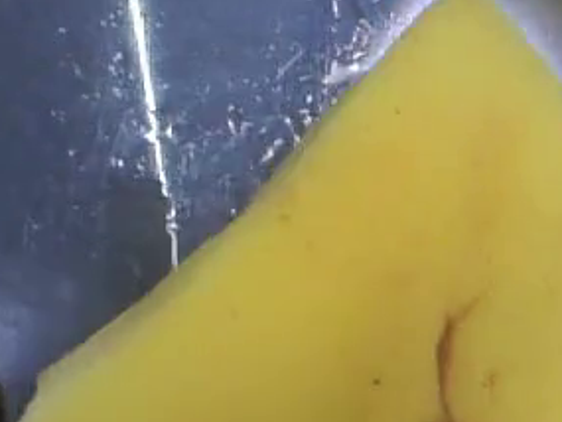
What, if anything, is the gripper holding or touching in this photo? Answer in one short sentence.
No gripper can be clearly seen, so it's not possible to tell whether it is holding or touching anything.

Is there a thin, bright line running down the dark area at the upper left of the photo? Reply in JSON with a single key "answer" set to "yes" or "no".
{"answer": "yes"}

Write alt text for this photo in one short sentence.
Close-up of a yellow object with brown marks against a dark, speckled surface.

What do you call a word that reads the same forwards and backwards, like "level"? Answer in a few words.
A palindrome

What distance is the point at (478, 312) from the camera at? Round it. Reply in plain English.
It's roughly 18 cm from the lens.

